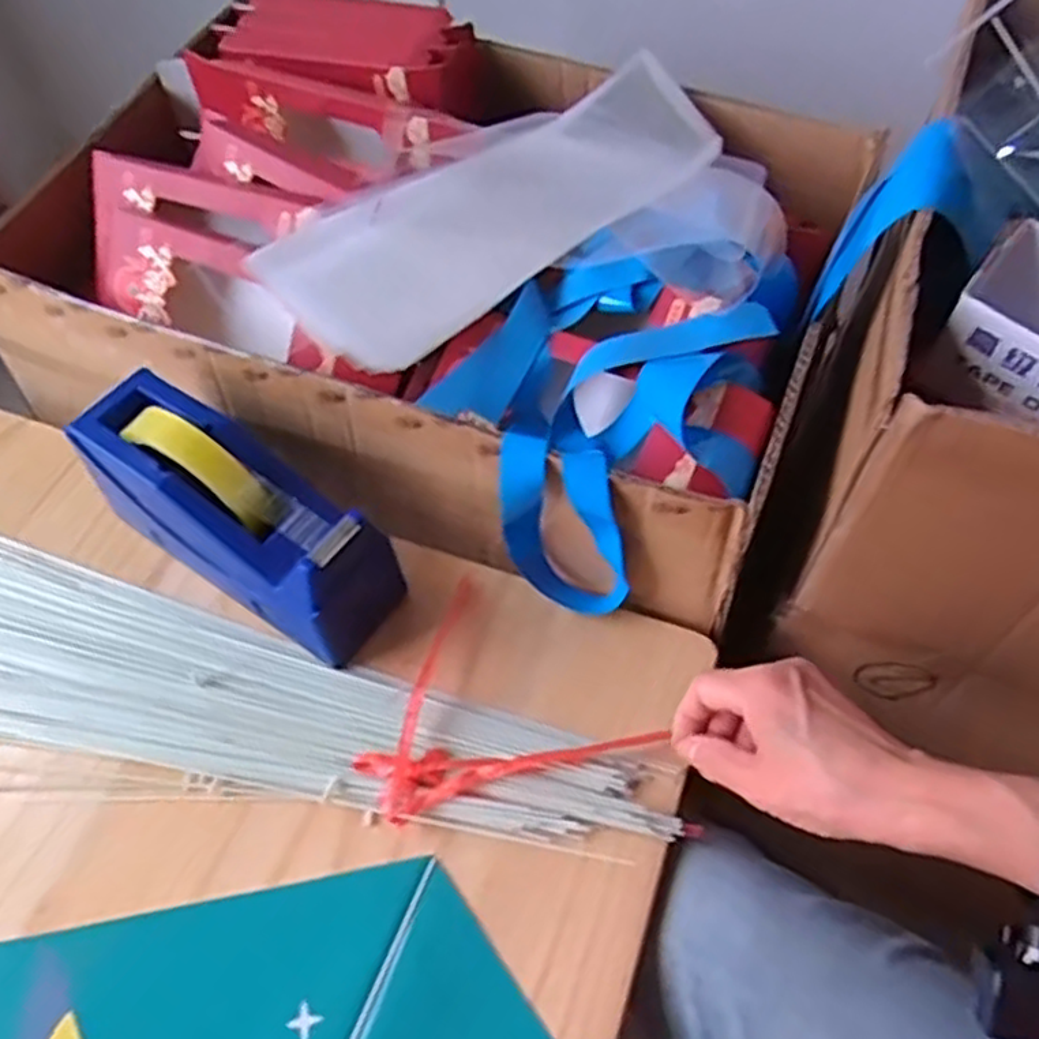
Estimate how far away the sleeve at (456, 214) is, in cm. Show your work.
Endpoints: (302, 326), (689, 96)
Physical span ≈ 30.7 cm
Span in pixels = √((689 − 302)² + (326 − 96)²) = 450 px
Focal length ≈ 850 px
Distance from the camera = focal length × physical span ÷ span in pixels = 850 × 30.7 ÷ 450 = 58.0 cm
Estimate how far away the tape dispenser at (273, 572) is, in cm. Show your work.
Endpoints: (92, 404), (383, 623)
Physical span ≈ 22.0 cm
Span in pixels = √((383 − 92)² + (623 − 404)²) = 364 px
Distance from the camera = focal length × physical span ÷ span in pixels = 850 × 22.0 ÷ 364 = 51.4 cm
